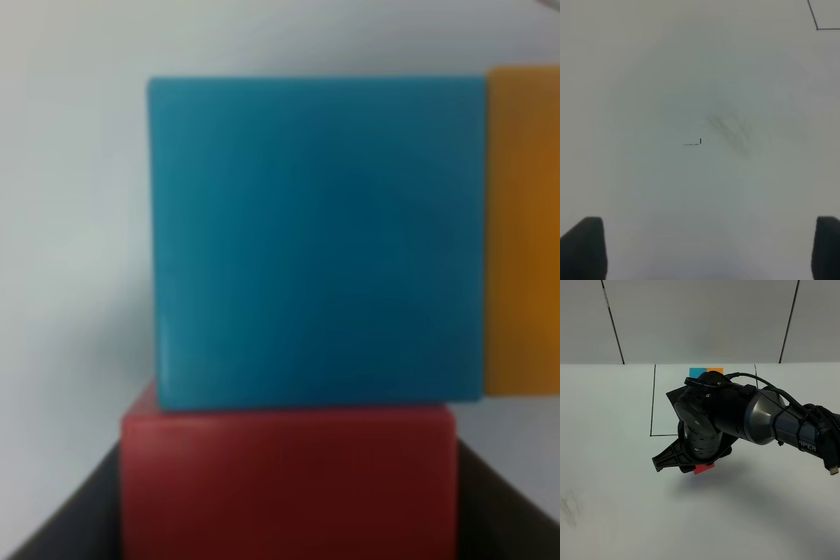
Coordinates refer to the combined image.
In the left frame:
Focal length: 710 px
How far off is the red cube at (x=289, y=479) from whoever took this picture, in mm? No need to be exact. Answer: 100 millimeters
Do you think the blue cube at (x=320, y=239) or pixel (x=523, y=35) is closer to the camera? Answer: The blue cube at (x=320, y=239)
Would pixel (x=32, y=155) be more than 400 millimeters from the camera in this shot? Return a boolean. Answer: False
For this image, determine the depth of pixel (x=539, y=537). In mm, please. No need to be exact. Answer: 91 millimeters
